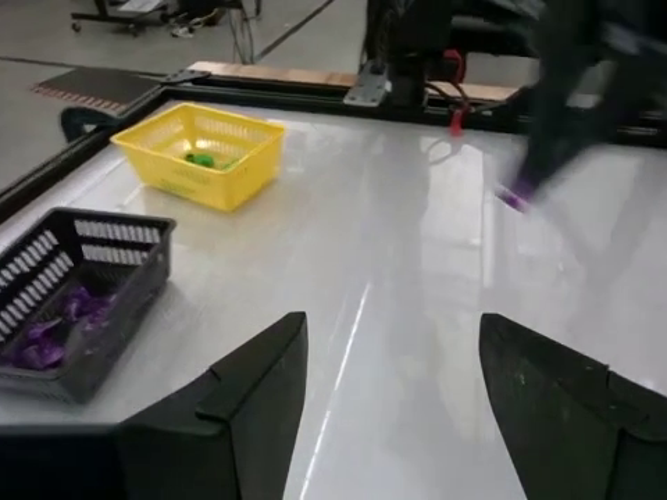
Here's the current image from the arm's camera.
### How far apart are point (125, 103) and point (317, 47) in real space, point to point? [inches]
57.5 in

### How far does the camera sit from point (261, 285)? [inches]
15.3 in

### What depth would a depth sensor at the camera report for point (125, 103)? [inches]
112.7 in

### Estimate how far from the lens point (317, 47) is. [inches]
136.1 in

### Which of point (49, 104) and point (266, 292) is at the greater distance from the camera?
point (49, 104)

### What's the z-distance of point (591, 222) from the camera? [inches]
17.7 in

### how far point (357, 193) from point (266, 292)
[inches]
6.8 in

